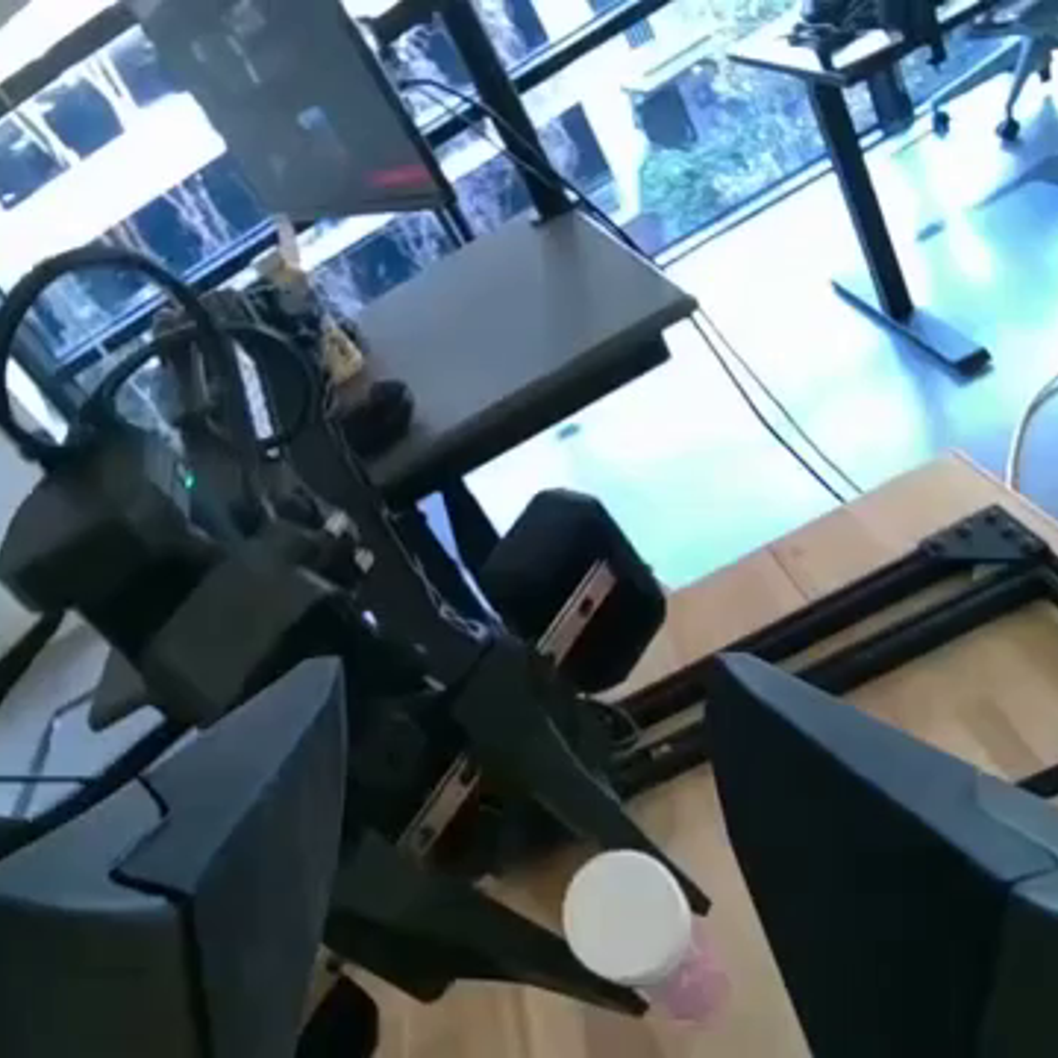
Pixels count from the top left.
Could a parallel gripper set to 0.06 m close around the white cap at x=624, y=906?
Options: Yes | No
Yes
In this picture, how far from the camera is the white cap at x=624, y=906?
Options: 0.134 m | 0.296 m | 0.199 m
0.199 m
